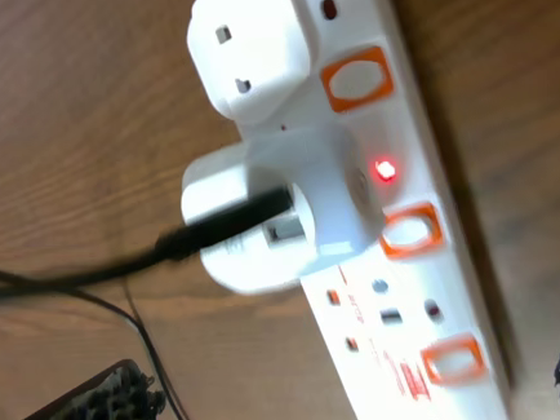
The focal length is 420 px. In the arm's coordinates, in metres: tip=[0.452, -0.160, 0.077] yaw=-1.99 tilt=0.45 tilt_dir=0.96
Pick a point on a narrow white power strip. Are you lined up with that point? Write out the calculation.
Narrow white power strip: pixel (302, 66)
Going straight down, the gripper lands at: (420, 267)
Offset right in the image ≈ -0.042 m
Offset up in the image ≈ 0.068 m
Image right, in the arm's axes = (cos(yaw), sin(yaw)) = (cos(-1.99), sin(-1.99)) = (-0.407, -0.913)
Image up, in the arm's axes = (-sin(yaw), cos(yaw)) = (0.913, -0.407)
Move = offset right × image right + offset up × image up = -0.042 × (-0.407, -0.913) + 0.068 × (0.913, -0.407) = (0.079, 0.011) m
Target = tip + move = (0.452, -0.160) + (0.079, 0.011) = (0.531, -0.149) m
Distance to move = √(0.079² + 0.011²) = 0.080 m
Lined up (within 0.02 m)? 0.080 ≥ 0.02, so no
